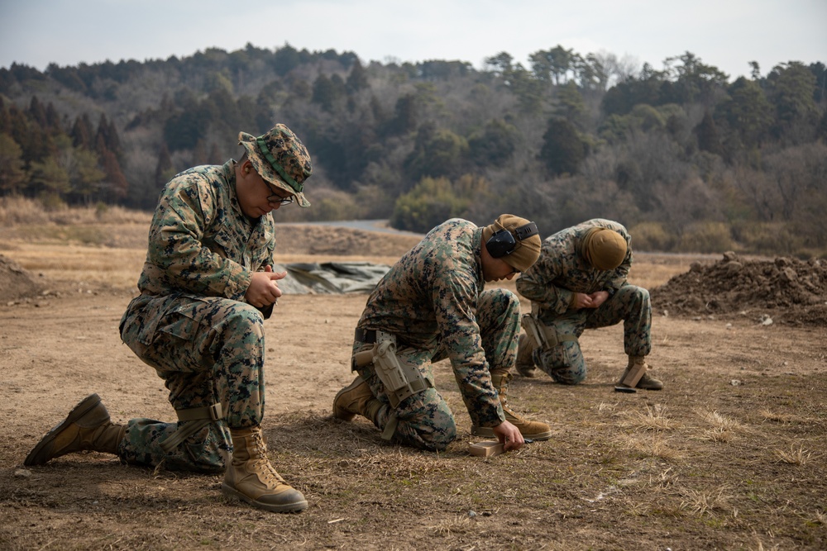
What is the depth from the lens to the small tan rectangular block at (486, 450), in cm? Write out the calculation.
Edge pixels: (468, 452), (503, 446)
Physical span parallel to the image plane ≈ 20.7 cm
Span in pixels = √((503 - 468)² + (452 - 446)²) = 36 px
Focal length ≈ 780 px
Depth = focal length · physical span / span in pixels = 780 · 20.7 / 36 = 448.5 cm
